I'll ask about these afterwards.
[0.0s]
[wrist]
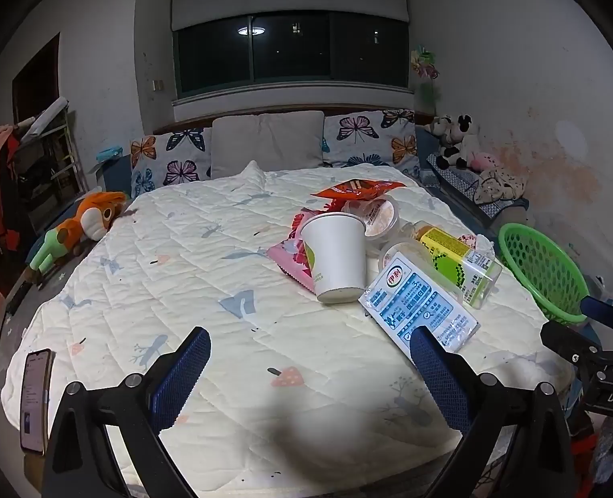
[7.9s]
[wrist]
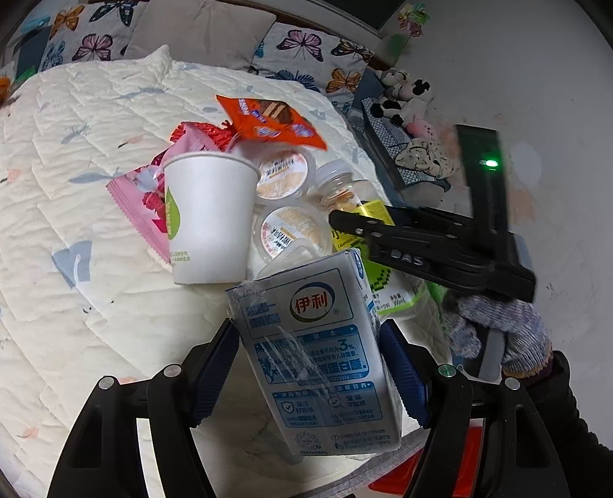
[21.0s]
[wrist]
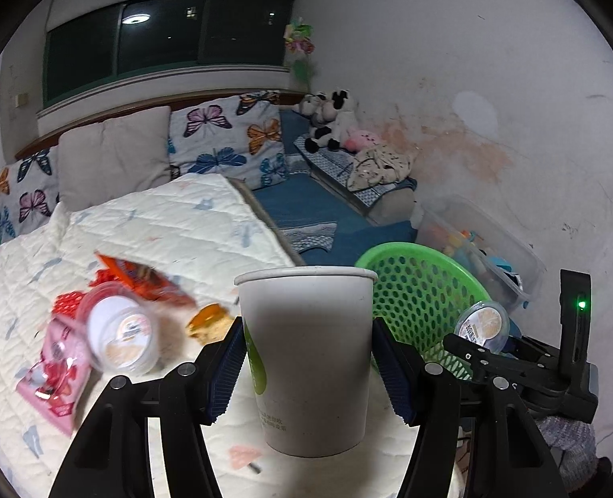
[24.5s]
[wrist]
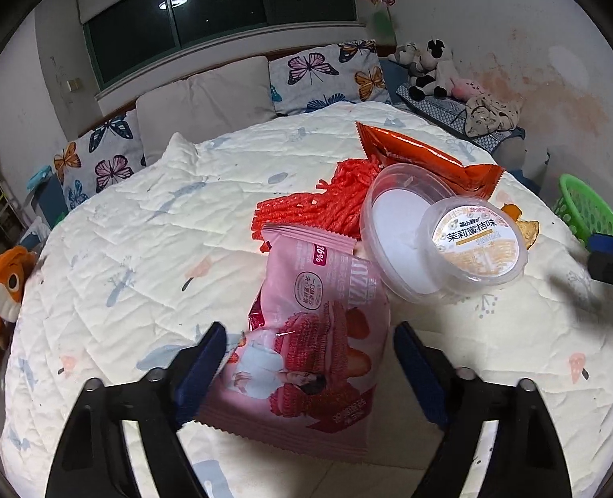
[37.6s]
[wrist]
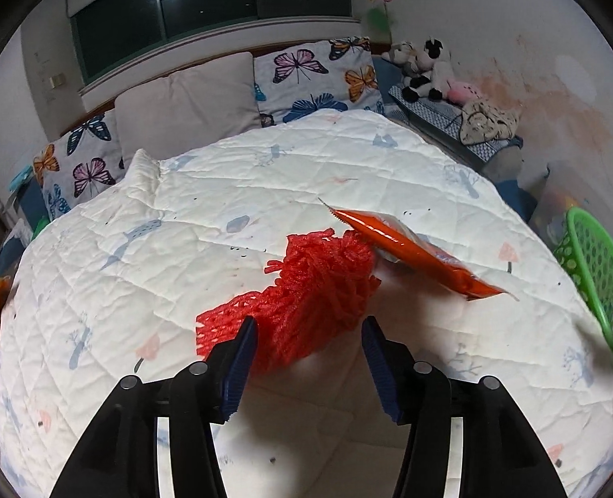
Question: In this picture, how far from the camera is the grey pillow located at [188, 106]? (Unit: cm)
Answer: 72.1

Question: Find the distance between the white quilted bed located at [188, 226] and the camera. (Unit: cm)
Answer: 22.0

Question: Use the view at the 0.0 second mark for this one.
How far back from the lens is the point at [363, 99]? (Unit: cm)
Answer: 178.0

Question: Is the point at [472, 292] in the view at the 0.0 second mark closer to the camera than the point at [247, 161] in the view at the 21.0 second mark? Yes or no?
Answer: yes

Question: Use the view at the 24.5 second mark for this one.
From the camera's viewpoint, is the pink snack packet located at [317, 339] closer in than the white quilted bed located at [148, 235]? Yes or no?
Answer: yes

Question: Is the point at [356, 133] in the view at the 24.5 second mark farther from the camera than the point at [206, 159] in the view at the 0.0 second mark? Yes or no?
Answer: no

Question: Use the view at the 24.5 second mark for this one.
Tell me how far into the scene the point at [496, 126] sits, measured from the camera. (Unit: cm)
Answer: 64.5

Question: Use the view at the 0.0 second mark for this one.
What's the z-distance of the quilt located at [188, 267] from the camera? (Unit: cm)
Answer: 34.1

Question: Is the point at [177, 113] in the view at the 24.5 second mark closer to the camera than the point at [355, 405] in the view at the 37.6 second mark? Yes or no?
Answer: no

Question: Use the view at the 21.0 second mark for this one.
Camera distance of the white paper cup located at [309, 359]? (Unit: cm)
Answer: 8.4

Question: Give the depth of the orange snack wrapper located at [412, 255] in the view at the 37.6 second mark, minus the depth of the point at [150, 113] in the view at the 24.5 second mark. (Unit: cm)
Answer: -64.3

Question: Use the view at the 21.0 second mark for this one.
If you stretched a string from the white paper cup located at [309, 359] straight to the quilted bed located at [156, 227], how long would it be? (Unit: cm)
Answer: 37.4

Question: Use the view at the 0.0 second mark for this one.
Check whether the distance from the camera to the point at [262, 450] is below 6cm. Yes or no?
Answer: no

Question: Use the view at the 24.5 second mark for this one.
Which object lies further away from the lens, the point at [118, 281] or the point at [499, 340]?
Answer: point at [118, 281]

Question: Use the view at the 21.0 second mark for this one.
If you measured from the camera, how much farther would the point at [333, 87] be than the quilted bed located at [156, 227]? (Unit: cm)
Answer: 92.3

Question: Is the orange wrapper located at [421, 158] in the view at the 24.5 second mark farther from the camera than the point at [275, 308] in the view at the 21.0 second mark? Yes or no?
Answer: yes

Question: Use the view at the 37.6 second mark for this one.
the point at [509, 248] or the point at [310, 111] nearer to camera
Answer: point at [509, 248]

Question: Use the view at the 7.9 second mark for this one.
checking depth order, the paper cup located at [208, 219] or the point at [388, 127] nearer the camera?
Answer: paper cup located at [208, 219]

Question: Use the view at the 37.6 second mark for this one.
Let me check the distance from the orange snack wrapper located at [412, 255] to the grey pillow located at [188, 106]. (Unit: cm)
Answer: 94.1

